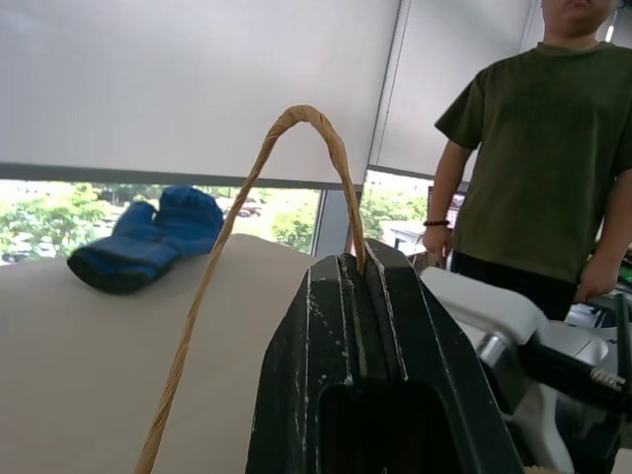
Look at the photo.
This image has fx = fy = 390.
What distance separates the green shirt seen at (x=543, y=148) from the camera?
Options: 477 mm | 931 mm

931 mm

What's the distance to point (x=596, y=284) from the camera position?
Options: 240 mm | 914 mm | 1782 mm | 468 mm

914 mm

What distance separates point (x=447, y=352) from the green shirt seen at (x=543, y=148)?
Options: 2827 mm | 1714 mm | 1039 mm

1039 mm

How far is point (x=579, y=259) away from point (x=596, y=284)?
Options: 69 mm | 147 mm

69 mm

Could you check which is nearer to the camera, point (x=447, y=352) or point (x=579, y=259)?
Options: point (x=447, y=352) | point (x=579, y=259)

point (x=447, y=352)

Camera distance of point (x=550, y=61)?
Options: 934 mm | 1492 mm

934 mm

